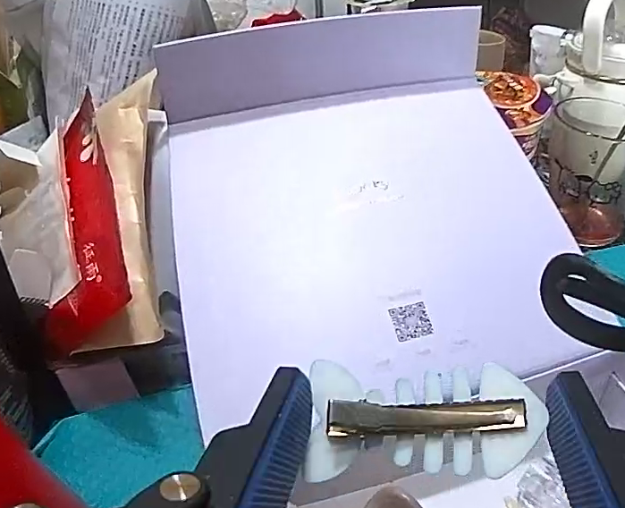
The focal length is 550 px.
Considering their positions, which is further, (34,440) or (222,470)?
(34,440)

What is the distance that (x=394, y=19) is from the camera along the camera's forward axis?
0.337 meters

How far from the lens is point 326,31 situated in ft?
1.098

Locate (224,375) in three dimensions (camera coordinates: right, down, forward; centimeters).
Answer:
(-4.3, 5.8, 25.8)

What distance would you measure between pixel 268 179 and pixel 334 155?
0.044 m

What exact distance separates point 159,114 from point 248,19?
11.06 inches

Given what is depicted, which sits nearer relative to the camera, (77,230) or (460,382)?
(460,382)

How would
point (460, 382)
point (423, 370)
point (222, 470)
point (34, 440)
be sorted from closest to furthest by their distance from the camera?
1. point (222, 470)
2. point (460, 382)
3. point (423, 370)
4. point (34, 440)

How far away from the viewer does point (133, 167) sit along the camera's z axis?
321 millimetres

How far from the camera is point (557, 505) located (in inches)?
9.65

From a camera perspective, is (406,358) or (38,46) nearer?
(406,358)

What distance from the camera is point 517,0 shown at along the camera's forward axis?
98.66 inches

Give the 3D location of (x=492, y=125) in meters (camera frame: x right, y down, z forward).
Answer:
(0.118, -0.086, 0.345)

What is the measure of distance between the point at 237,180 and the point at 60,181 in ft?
0.366

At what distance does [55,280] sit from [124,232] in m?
0.050

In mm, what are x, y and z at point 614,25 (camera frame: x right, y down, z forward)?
(286, -226, 442)

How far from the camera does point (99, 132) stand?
0.339m

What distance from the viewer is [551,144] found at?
408 mm

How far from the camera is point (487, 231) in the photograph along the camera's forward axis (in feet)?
0.975

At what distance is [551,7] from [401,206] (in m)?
2.154

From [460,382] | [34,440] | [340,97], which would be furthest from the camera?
[340,97]

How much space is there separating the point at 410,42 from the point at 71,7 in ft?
0.921

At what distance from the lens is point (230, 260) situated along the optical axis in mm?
292
